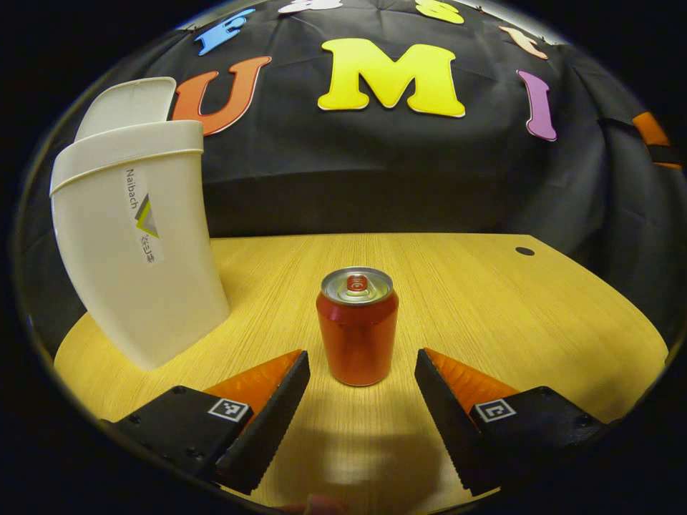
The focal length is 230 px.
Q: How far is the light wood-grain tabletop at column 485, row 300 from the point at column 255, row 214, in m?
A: 0.532 m.
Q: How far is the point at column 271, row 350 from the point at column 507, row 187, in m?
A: 0.643 m.
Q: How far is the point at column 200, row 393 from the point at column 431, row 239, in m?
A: 0.530 m.
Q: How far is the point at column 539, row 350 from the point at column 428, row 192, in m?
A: 0.439 m.
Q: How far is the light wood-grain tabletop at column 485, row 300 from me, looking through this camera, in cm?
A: 28.2 cm.
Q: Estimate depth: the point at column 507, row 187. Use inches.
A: 17.9 in.
